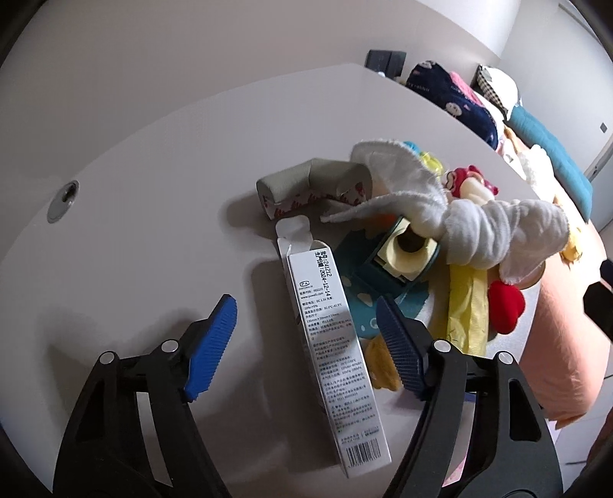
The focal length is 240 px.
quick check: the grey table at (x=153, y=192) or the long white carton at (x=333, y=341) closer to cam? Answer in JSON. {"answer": "long white carton"}
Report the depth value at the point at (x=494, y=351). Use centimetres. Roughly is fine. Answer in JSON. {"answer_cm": 14}
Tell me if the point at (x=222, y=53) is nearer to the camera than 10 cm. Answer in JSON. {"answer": false}
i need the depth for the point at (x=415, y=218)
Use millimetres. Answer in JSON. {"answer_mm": 133}
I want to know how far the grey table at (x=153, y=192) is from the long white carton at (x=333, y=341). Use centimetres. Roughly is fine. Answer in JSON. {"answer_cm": 20}
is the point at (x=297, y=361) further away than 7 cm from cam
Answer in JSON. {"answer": true}
